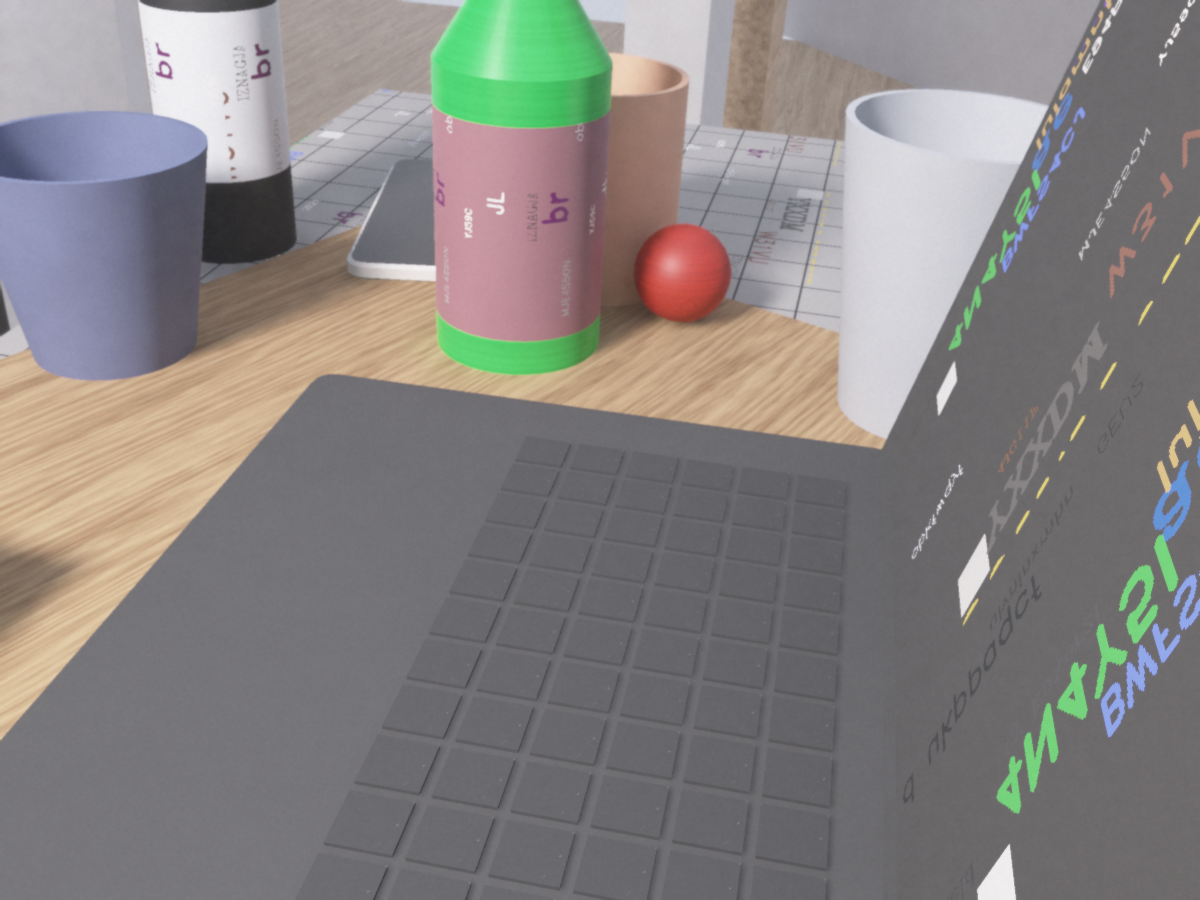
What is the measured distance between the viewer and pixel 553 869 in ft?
0.90

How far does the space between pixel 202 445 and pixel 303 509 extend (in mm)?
75

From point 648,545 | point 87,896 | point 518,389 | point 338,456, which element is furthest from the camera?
point 518,389

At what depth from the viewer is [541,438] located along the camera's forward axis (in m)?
0.43

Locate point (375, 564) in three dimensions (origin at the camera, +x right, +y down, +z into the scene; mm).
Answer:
(-67, 34, 369)

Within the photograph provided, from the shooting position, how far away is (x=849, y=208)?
44.7 centimetres

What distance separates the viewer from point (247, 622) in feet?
1.13

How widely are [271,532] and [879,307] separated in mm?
225

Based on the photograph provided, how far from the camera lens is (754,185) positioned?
28.66 inches

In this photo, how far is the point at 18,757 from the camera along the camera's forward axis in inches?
11.66

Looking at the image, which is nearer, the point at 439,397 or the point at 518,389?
the point at 439,397

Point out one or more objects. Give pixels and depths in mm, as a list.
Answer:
- cup (103, 239): 446 mm

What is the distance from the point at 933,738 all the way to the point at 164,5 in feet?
1.46

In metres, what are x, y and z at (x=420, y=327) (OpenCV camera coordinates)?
(-0.078, -0.053, 0.537)

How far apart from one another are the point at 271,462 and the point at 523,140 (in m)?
0.15

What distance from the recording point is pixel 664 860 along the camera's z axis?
0.28 m

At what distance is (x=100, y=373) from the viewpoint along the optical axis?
0.48 m

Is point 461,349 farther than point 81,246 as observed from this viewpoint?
Yes
